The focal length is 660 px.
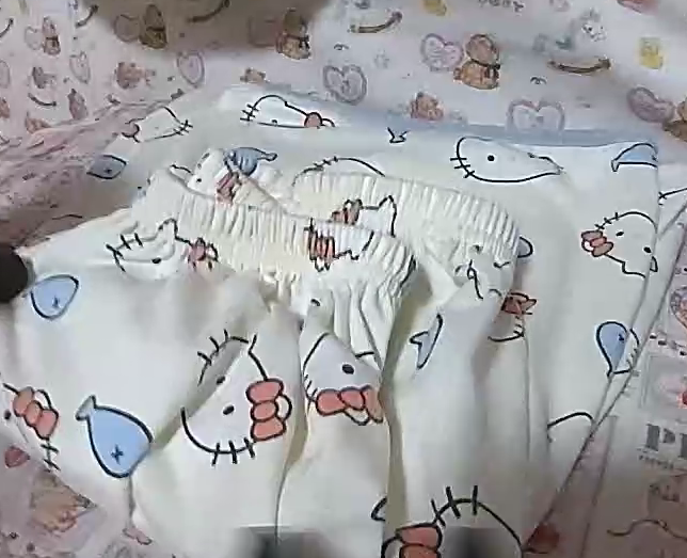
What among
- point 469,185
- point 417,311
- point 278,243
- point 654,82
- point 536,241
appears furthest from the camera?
point 654,82

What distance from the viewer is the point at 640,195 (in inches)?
10.15

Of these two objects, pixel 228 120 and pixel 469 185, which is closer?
pixel 469 185

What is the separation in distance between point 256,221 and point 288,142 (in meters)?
0.097

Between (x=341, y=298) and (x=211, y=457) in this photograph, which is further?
(x=341, y=298)

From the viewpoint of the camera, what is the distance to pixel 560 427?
0.574 ft

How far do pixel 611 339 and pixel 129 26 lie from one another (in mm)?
444

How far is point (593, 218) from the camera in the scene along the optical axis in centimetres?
25.9

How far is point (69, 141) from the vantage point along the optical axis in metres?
0.419

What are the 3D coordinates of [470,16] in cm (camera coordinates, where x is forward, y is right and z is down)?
(36.3, 7.3, -15.8)

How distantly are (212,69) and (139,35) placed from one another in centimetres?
7.9

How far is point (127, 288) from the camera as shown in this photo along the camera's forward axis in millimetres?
208

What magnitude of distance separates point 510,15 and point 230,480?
1.004ft

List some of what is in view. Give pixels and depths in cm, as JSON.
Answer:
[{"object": "pants", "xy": [283, 384], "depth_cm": 17.4}]

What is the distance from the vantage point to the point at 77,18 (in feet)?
1.614

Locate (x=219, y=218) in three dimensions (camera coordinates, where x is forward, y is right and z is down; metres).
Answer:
(0.235, -0.045, -0.023)

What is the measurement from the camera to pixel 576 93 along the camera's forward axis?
1.180 ft

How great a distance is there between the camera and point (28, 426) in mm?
186
